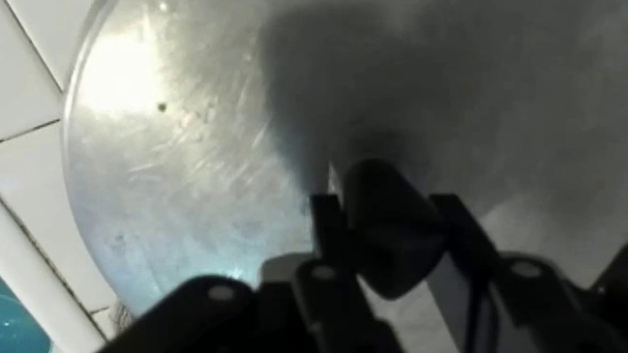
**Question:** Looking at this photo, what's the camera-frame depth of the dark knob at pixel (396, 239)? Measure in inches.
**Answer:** Around 5.8 inches

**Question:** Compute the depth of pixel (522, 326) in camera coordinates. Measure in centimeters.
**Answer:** Around 10.9 centimeters

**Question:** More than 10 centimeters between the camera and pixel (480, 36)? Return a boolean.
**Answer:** True

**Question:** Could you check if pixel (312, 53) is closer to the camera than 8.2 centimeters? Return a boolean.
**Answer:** False

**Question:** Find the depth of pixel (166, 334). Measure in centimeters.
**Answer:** Around 10.7 centimeters

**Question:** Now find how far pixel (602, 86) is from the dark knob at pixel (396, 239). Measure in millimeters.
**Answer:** Around 66 millimeters

